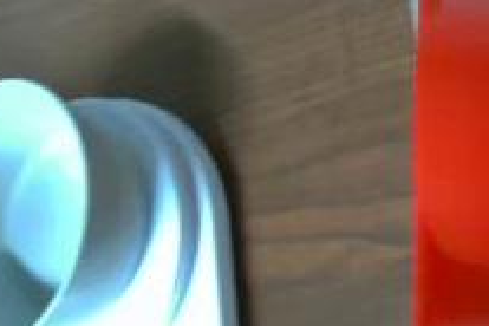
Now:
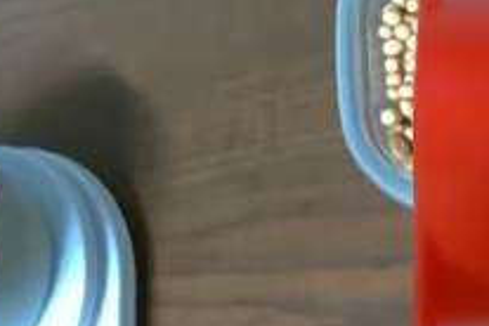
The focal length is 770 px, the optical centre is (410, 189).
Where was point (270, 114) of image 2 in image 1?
[347, 44]
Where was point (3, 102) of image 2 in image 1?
[90, 56]
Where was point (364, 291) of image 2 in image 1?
hidden
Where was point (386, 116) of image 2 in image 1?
hidden
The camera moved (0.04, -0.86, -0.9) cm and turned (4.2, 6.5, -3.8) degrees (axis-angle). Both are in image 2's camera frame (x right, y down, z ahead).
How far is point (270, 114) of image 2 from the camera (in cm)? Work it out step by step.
Match in image 1: (347, 44)
Lens distortion: small
Without the rotation = (347, 44) rotated by (-4.2, -6.5, 3.8) degrees = (267, 93)
Parallax in y = 93 - 114 = -21 px
Pixels from centre = 93 - 189 = -96 px
Depth = (focal length * move down - pixels from centre * move ahead) / parallax = (770 * (-0.86) - (-96) * (-0.9)) / (-21) = (-662.2 - 86.4) / (-21) = -748.6 / (-21) = 35.6 cm
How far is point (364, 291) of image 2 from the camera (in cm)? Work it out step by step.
Match in image 1: hidden, so can't triangulate
Estimated depth: about 32.8 cm
